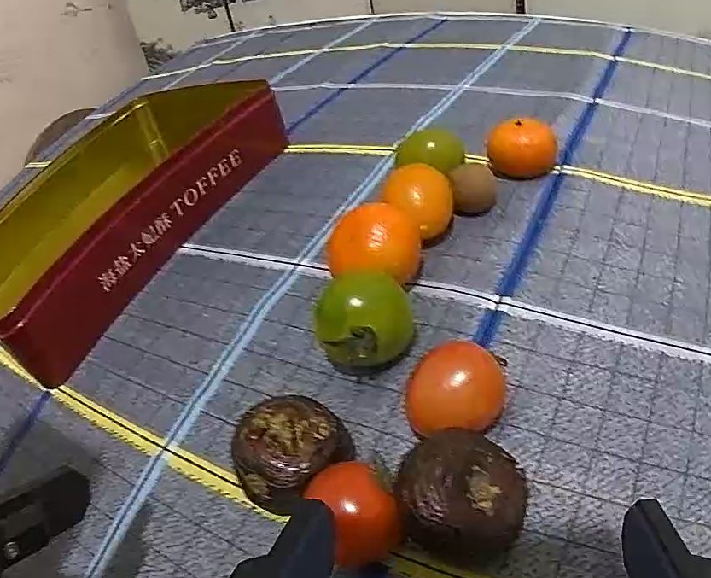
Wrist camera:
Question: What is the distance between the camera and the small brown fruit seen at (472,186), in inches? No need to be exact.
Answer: About 10 inches

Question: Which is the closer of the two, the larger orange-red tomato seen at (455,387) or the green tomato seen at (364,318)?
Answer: The larger orange-red tomato

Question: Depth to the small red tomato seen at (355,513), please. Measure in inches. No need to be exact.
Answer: About 5 inches

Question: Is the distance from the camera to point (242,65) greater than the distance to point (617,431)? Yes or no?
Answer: Yes

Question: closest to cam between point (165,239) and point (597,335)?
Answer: Point (597,335)

